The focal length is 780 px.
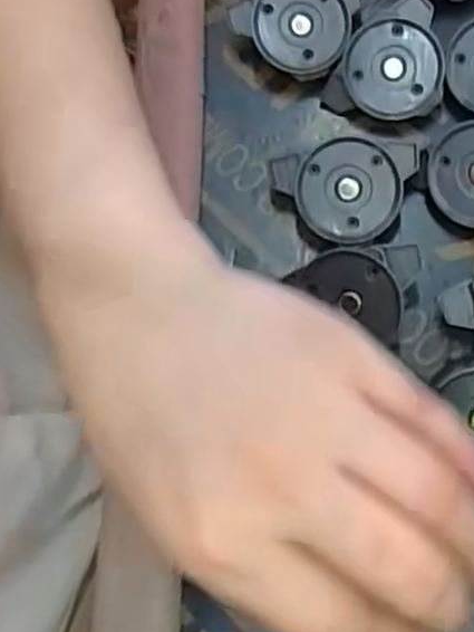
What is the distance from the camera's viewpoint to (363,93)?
32.4cm

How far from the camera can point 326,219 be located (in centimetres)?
31.4

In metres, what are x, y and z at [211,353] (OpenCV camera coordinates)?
(-0.006, 0.009, 0.216)

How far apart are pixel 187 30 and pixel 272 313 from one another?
7.40 inches

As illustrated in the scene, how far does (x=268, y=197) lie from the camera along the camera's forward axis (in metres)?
0.33

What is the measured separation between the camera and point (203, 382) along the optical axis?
21.0 centimetres

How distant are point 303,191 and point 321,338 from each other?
0.373 ft

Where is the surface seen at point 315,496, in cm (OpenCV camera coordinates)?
(1.9, 4.2, 19.7)

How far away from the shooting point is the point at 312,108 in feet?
1.11

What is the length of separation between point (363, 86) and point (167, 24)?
0.10m

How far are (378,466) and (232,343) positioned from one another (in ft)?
0.16

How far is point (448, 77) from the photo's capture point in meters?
0.32

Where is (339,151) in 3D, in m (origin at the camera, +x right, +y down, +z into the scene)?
(0.041, -0.066, 0.309)

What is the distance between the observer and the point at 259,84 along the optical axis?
346 millimetres

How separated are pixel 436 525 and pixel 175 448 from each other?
0.07 meters

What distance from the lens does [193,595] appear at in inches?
12.14

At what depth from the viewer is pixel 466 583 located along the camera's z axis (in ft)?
0.68
